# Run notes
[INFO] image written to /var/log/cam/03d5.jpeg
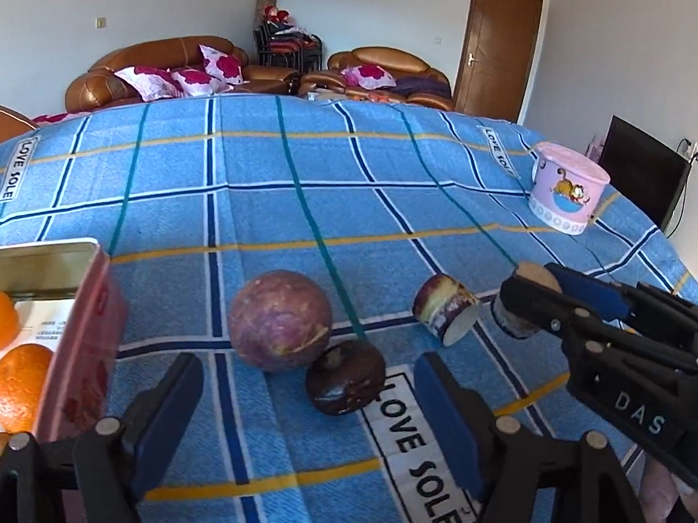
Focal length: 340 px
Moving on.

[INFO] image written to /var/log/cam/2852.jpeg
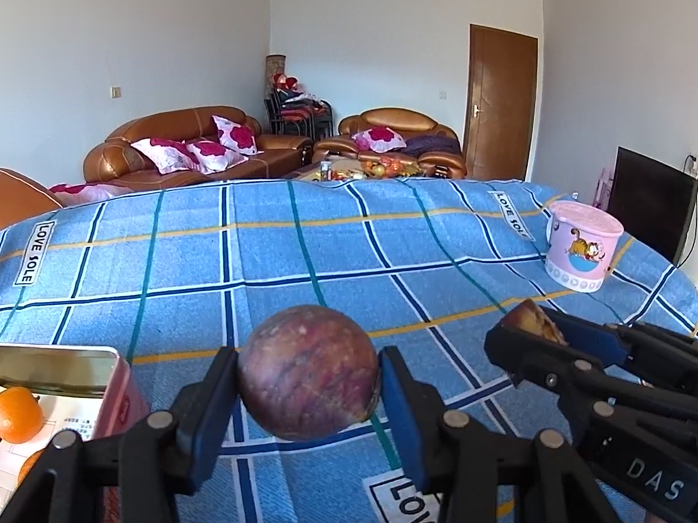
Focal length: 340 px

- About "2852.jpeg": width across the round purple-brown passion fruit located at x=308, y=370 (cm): 4.6
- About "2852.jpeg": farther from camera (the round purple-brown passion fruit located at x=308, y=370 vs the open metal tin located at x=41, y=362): open metal tin
